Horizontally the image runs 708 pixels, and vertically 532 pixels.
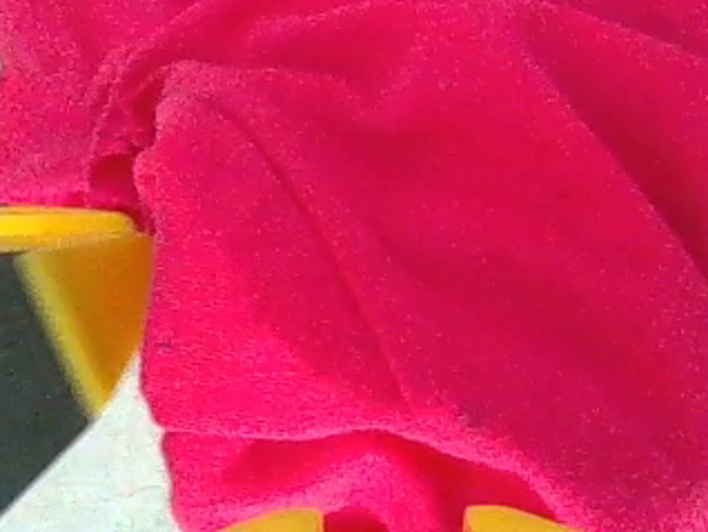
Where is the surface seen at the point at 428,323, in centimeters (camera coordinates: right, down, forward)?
(1.3, 1.0, 15.0)

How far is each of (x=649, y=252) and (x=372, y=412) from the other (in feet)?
0.196

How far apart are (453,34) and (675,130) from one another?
49 mm

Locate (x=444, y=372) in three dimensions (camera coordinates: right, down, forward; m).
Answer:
(0.015, 0.018, 0.146)

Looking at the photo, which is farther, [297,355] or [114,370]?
[114,370]

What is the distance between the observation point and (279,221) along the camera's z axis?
15.4cm

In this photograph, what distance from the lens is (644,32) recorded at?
0.616 ft

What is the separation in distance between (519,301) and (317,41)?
71 millimetres

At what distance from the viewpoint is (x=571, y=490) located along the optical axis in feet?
0.475

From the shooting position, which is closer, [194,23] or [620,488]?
[620,488]

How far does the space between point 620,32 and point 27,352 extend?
0.130 m

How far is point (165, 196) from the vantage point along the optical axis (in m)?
0.153

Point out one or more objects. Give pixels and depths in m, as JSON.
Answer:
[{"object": "shirt", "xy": [566, 132], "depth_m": 0.164}]

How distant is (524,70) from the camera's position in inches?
6.51

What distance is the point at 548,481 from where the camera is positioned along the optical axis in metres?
0.145

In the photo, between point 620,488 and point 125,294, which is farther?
point 125,294

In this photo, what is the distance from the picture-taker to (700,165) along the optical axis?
0.173 m

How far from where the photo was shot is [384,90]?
172mm
